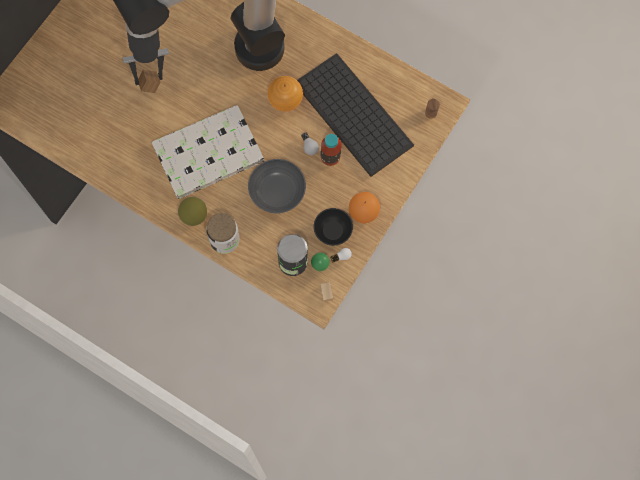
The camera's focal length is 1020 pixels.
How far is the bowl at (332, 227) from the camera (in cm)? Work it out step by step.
True size ≈ 8.7 cm
Endpoints: (314, 227), (352, 227)
Size in the image = 352 - 314 = 38 px
Distance from the camera = focal length × true size / size in the image = 1020 × 8.7 / 38 = 233.5 cm
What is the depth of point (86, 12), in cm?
252.1
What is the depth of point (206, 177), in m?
2.378
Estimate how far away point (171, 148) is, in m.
2.398
